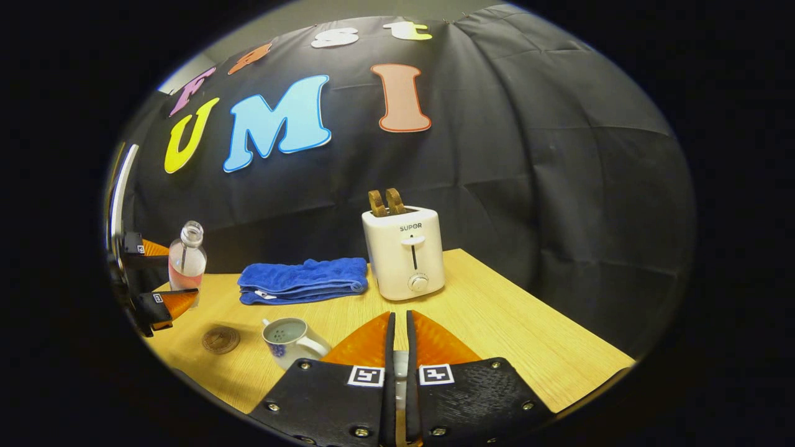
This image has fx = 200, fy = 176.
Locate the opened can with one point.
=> I can't find the opened can in this picture.
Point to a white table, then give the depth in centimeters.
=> I can't find the white table in this picture.
Find the folded blue towel and give the pixel.
=> <304, 279>
